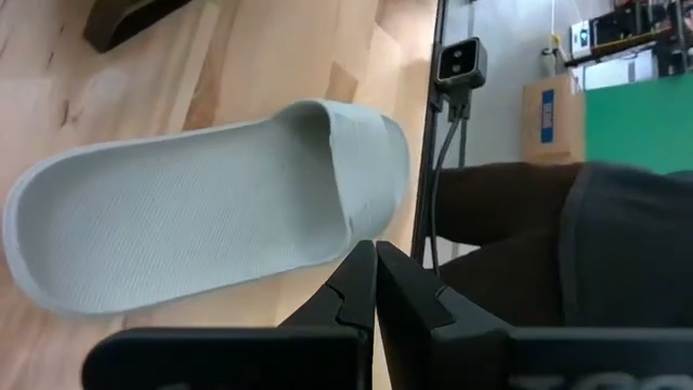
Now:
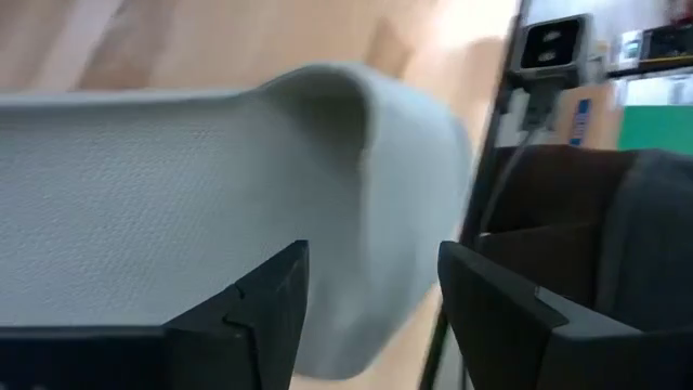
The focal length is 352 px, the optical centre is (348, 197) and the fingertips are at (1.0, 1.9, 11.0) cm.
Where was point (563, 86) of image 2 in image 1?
[470, 87]
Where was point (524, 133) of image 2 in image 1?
[452, 124]
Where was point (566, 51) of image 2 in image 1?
[469, 62]
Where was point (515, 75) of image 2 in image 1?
[437, 84]
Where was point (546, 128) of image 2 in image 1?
[463, 118]
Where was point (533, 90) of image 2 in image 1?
[451, 93]
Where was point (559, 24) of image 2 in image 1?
[459, 46]
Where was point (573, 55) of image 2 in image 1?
[474, 65]
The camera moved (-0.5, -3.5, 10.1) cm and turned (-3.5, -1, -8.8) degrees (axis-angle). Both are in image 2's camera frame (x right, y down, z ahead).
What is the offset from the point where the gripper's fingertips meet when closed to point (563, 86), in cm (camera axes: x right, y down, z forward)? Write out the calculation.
In image 1: (470, 87)
Lens distortion: small
Corrected for the turn = (470, 87) rotated by (3.5, 1, 8.8) degrees = (497, 83)
Shift in x = 497 - 563 = -66 px
Pixels from centre = 497 - 348 = 149 px
Depth = (focal length · move right - pixels from centre · move ahead) / shift = (352 · (-0.5) - 149 · 10.1) / (-66) = (-176 - 1504.9) / (-66) = -1680.9 / (-66) = 25.5 cm
Right of the camera ≈ 15.8 cm
Down from the camera ≈ -8.2 cm
From the fingertips = (right, down, depth) - fingertips = (15.8, -8.2, 25.5) - (1.0, 1.9, 11.0) = (14.8, -10.1, 14.5) cm
If I closed now, would that point be between the fingertips? no
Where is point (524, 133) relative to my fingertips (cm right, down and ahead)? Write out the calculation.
In image 1: (452, 124)
Lens distortion: small
Corrected for the turn = (452, 124) rotated by (3.5, 1, 8.8) degrees = (472, 119)
Shift in x = 472 - 524 = -52 px
Pixels from centre = 472 - 348 = 124 px
Depth = (focal length · move right - pixels from centre · move ahead) / shift = (352 · (-0.5) - 124 · 10.1) / (-52) = (-176 - 1252.4) / (-52) = -1428.4 / (-52) = 27.5 cm
Right of the camera ≈ 13.9 cm
Down from the camera ≈ -5.0 cm
From the fingertips = (right, down, depth) - fingertips = (13.9, -5.0, 27.5) - (1.0, 1.9, 11.0) = (12.9, -6.9, 16.5) cm
If I closed now, would that point be between the fingertips? no
